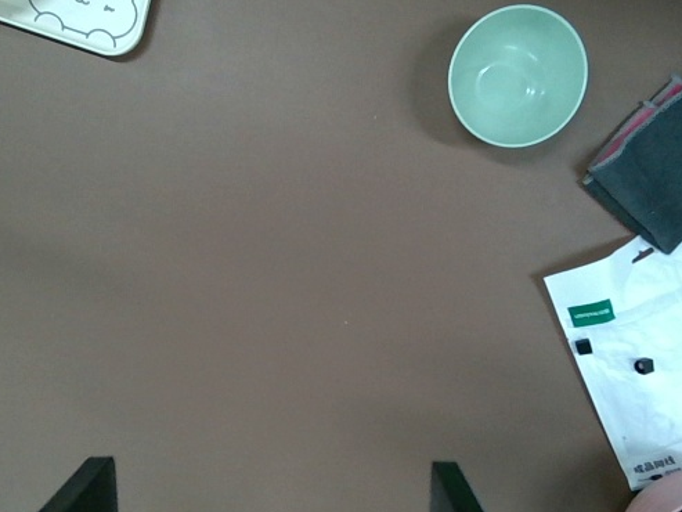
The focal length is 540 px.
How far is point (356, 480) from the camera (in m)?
0.615
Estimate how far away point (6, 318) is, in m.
0.608
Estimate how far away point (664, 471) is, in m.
0.578
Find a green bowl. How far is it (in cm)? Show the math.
Pixel: (518, 72)
Endpoints: (470, 28), (565, 123)
Span in pixels = sqrt((565 - 470)**2 + (123 - 28)**2) = 134 px
True span ~ 12.1 cm
Depth = focal length * true span / span in pixels = 540 * 12.1 / 134 = 48.8 cm
